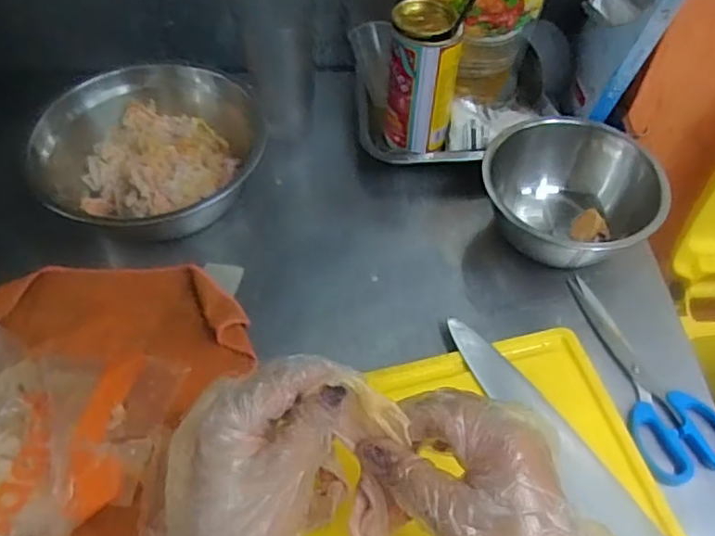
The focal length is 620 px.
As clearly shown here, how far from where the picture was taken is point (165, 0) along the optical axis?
28.25 inches

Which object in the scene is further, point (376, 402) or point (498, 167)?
point (498, 167)

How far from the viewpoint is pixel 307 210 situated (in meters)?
0.656

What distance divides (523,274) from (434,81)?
8.41 inches

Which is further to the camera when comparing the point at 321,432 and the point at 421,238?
the point at 421,238

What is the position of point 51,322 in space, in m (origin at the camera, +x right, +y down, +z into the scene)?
(-0.278, 0.050, 0.566)

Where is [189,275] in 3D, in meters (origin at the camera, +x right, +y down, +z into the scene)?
(-0.160, 0.008, 0.592)

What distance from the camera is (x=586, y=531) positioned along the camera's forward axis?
28.1 cm

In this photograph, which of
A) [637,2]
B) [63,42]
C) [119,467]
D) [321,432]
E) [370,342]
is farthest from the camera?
[63,42]

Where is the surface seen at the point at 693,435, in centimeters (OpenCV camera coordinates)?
(27.7, 13.8, 49.9)

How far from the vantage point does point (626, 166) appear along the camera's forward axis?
1.878 feet

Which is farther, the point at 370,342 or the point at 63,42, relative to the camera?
the point at 63,42

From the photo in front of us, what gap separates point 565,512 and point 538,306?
33.4 centimetres

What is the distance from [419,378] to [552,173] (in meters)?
0.262

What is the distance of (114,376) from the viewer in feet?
1.460

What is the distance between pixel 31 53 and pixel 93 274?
11.83 inches

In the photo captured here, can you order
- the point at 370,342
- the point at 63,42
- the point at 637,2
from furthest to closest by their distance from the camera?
the point at 63,42 > the point at 637,2 > the point at 370,342

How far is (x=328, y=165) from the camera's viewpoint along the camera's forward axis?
687 mm

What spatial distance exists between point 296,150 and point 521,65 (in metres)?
0.272

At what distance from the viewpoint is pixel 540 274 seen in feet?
2.020

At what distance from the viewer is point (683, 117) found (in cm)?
72.3

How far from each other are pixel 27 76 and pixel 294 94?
318 mm

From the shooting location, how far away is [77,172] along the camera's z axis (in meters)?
0.664
